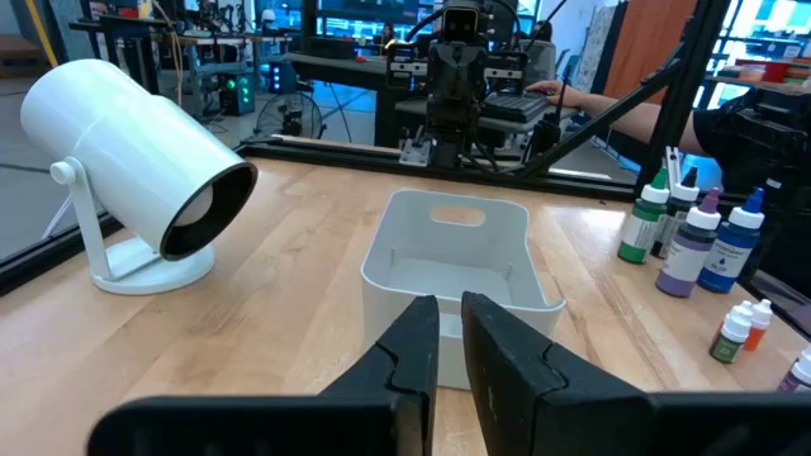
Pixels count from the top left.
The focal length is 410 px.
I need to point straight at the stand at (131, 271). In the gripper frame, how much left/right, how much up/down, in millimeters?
left 264 mm, down 105 mm
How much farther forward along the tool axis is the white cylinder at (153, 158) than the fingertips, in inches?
8.6 in
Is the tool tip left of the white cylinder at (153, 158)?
no
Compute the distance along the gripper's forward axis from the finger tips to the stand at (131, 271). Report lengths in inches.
9.4 in
